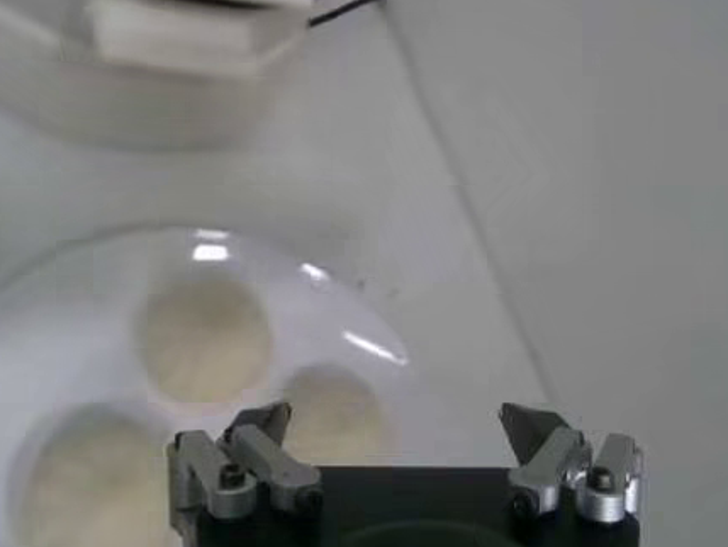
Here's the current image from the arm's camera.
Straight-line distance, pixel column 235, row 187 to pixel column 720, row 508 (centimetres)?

About 41.9 centimetres, straight-line.

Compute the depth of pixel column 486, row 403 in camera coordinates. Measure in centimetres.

Looks like 42.8 centimetres.

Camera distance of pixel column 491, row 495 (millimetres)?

152 millimetres, roughly.

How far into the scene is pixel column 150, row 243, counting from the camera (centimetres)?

It's roughly 35.7 centimetres from the lens.

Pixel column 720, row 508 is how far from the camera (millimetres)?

Roughly 392 millimetres from the viewpoint.

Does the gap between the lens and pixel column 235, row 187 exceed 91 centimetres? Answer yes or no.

no

